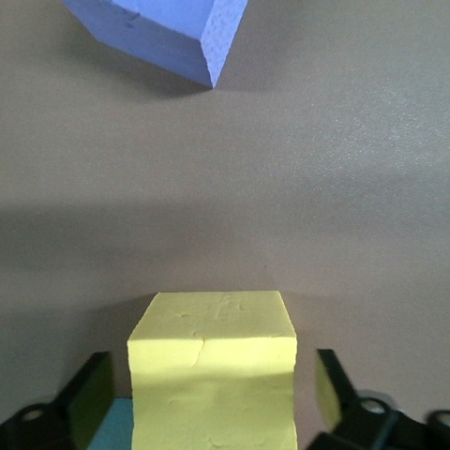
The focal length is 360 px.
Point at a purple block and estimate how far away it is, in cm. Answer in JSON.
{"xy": [185, 37], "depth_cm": 11.6}
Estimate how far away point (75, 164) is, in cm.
17.8
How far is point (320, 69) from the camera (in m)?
0.174
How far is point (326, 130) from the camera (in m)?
0.177
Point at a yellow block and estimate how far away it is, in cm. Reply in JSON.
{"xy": [212, 355], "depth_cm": 12.7}
